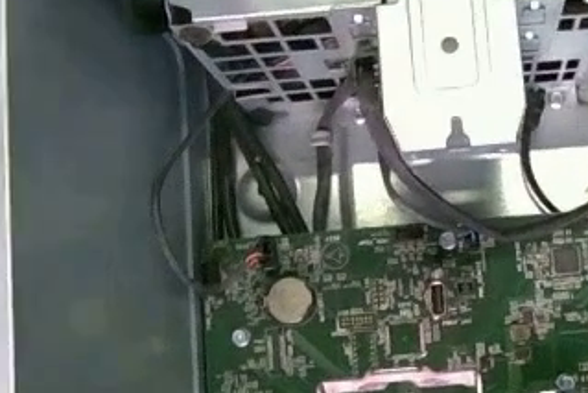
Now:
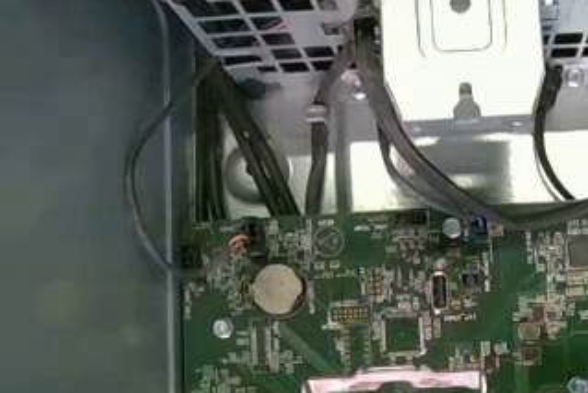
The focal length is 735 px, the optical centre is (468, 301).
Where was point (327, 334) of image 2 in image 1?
[336, 340]
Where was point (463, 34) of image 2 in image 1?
[453, 72]
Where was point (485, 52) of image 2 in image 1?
[473, 87]
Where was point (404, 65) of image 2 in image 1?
[402, 102]
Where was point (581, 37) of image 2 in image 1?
[561, 64]
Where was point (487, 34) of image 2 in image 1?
[474, 70]
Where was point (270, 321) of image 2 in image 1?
[283, 330]
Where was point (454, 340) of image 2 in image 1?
[452, 343]
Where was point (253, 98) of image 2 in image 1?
[262, 125]
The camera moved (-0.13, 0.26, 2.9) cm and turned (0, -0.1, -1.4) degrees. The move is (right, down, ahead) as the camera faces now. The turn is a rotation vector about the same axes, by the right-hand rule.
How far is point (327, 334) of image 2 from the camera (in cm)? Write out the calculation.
Same point in image 1: (336, 340)
Lens distortion: small
Corrected for the turn = (336, 340) rotated by (0, 0.1, 1.4) degrees = (336, 337)
Disparity in x = 336 − 327 = 9 px, too small to triangulate
Depth ≈ 29.4 cm
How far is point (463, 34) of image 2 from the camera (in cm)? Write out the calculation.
Same point in image 1: (453, 72)
Lens distortion: small
Corrected for the turn = (453, 72) rotated by (0, 0.1, 1.4) degrees = (460, 72)
Disparity in y = 72 − 34 = 38 px
Pixels from centre = 72 − 301 = -229 px
Depth = (focal length × move down − pixels from centre × move ahead) ÷ disparity = (735 × 0.26 − (-229) × 2.9) ÷ 38 = (191.1 − (-664.1)) ÷ 38 = 855.2 ÷ 38 = 22.5 cm
